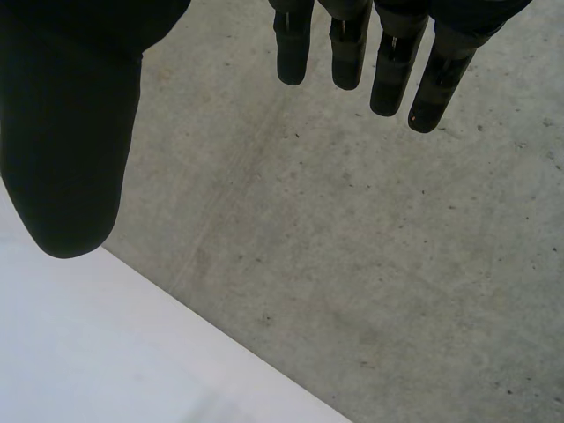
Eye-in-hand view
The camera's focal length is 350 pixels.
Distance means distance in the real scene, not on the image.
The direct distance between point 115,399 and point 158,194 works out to 42.8 cm.
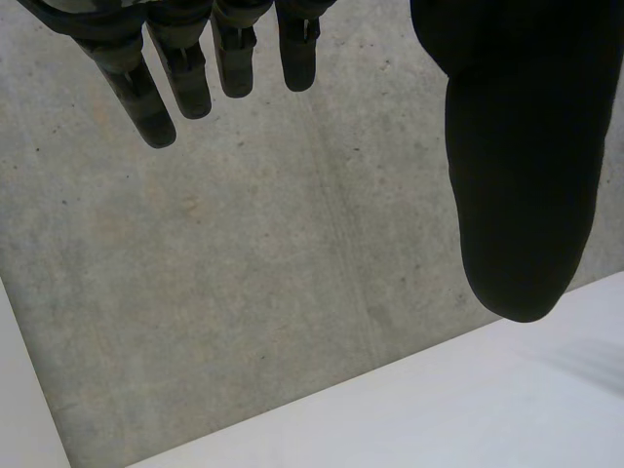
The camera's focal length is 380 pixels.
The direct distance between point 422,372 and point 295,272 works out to 29.4 cm.
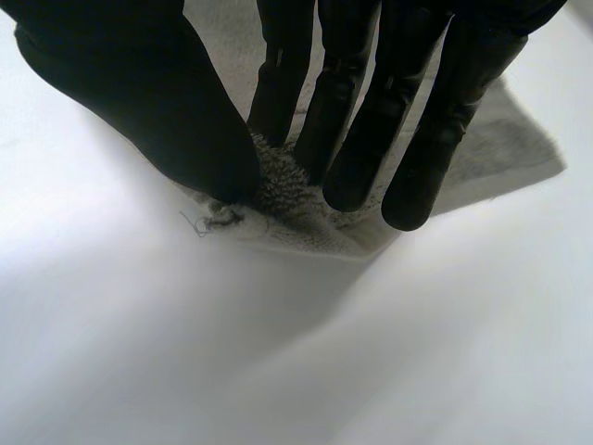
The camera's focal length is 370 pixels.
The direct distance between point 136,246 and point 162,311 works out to 4.6 cm.
